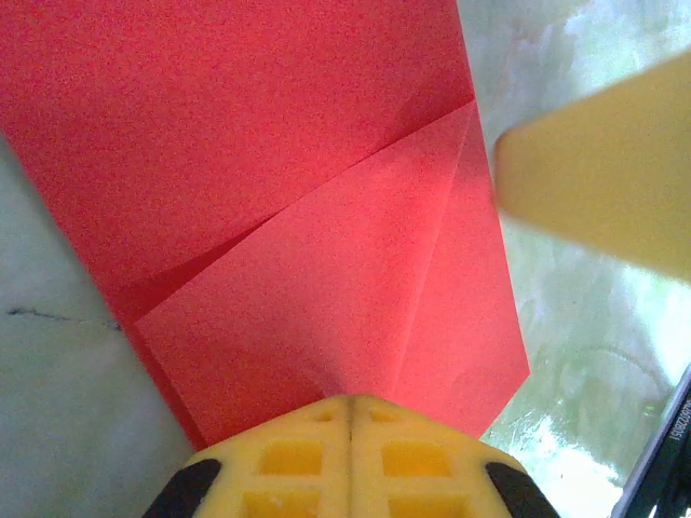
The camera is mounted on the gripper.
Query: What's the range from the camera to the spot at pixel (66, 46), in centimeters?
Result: About 5.6 centimeters.
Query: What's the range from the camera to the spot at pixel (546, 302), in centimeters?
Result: About 15.4 centimeters.
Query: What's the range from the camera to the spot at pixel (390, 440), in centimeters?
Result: About 7.1 centimeters.
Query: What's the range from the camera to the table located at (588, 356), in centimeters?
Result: About 18.6 centimeters.
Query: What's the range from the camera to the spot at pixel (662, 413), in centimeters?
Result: About 28.1 centimeters.
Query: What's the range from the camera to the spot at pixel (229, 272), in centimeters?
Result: About 7.4 centimeters.
